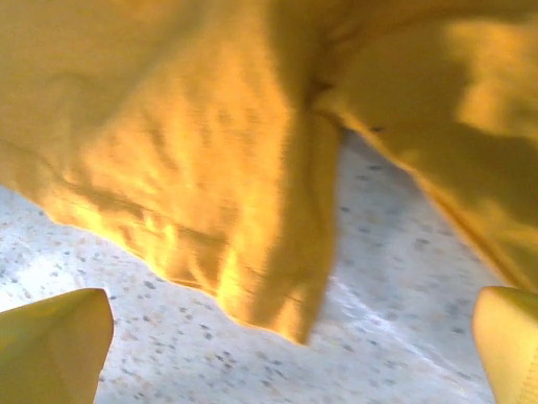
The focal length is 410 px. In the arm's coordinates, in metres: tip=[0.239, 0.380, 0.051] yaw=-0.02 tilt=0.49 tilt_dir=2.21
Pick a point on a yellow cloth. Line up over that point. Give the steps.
Yellow cloth: pixel (187, 51)
Going straight down, the gripper lands at: (327, 259)
Gap right in the image ≈ -0.036 m
Gap up in the image ≈ 0.063 m
Image right, in the arm's axes = (cos(yaw), sin(yaw)) = (cos(-0.02), sin(-0.02)) = (1.000, -0.020)
Image up, in the arm's axes = (-sin(yaw), cos(yaw)) = (0.020, 1.000)
Move = gap right × image right + gap up × image up = -0.036 × (1.000, -0.020) + 0.063 × (0.020, 1.000) = (-0.035, 0.064) m
Goal = tip + move = (0.239, 0.380) + (-0.035, 0.064) = (0.204, 0.444) m
Distance to move = √((-0.035)² + 0.064²) = 0.073 m
Lined up to begin with (within 0.02 m)? 0.073 ≥ 0.02, so no
